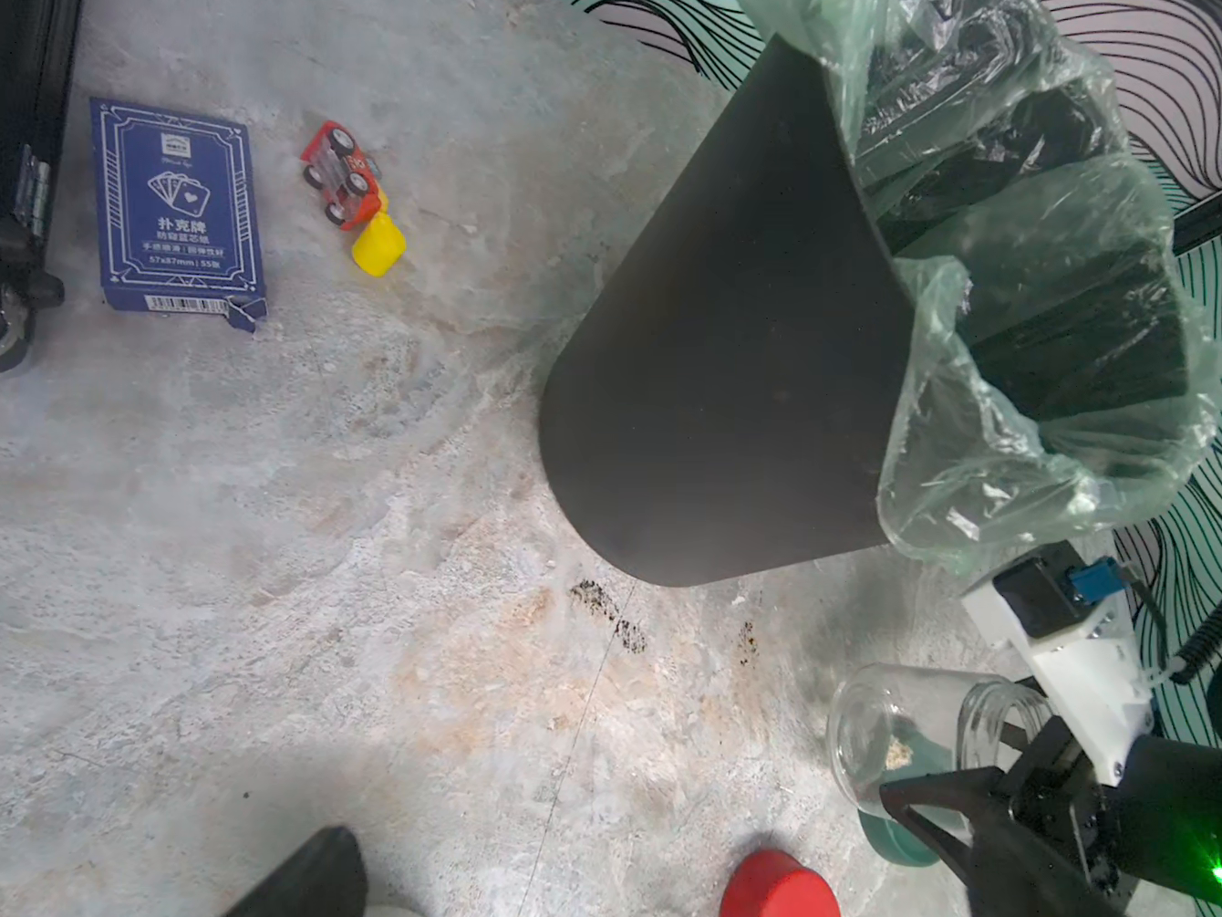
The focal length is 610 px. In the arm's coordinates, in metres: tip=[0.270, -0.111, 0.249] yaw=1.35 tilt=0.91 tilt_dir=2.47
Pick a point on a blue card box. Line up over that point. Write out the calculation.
Blue card box: at (175, 208)
Where the gripper would land: (420, 757)
Error right in the image: about -0.138 m
Error up in the image: about 0.225 m
Image right, in the arm's axes = (cos(yaw), sin(yaw)) = (cos(1.35), sin(1.35)) = (0.219, 0.976)
Image up, in the arm's axes = (-sin(yaw), cos(yaw)) = (-0.976, 0.219)
Move = error right * image right + error up * image up = -0.138 * (0.219, 0.976) + 0.225 * (-0.976, 0.219) = (-0.250, -0.085) m
Goal = tip + move = (0.270, -0.111) + (-0.250, -0.085) = (0.020, -0.196) m
Length of the move = sqrt((-0.250)^2 + (-0.085)^2) = 0.264 m
Lined up to begin with (within 0.02 m)? 0.264 >= 0.02, so no
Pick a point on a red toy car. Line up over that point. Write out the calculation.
Red toy car: at (341, 172)
Where the gripper would land: (420, 757)
Error right in the image: about -0.076 m
Error up in the image: about 0.271 m
Image right, in the arm's axes = (cos(yaw), sin(yaw)) = (cos(1.35), sin(1.35)) = (0.219, 0.976)
Image up, in the arm's axes = (-sin(yaw), cos(yaw)) = (-0.976, 0.219)
Move = error right * image right + error up * image up = -0.076 * (0.219, 0.976) + 0.271 * (-0.976, 0.219) = (-0.281, -0.015) m
Goal = tip + move = (0.270, -0.111) + (-0.281, -0.015) = (-0.011, -0.126) m
Length of the move = sqrt((-0.281)^2 + (-0.015)^2) = 0.281 m
Lined up to begin with (within 0.02 m)? 0.281 >= 0.02, so no
